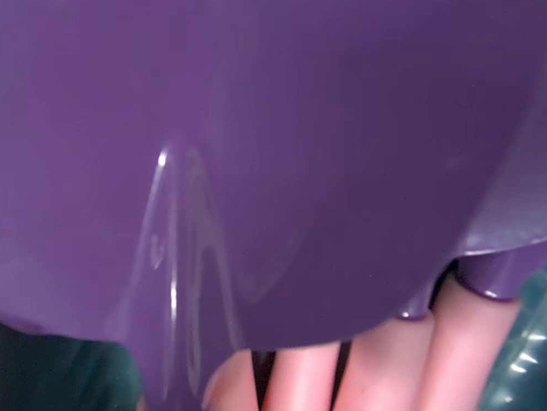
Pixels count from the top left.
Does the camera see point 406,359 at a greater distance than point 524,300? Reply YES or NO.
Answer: NO
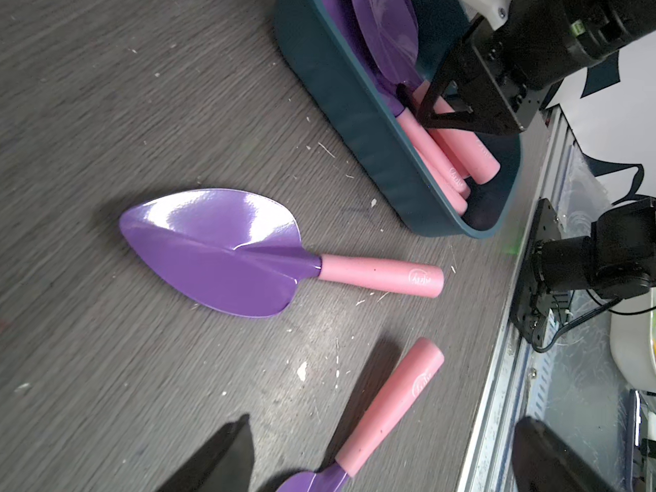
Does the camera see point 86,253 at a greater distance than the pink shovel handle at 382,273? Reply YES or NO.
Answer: NO
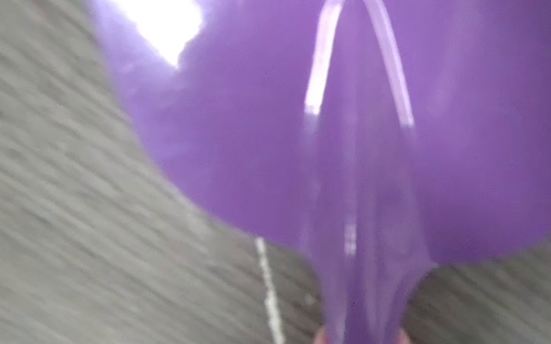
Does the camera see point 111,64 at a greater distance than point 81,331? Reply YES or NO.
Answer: NO
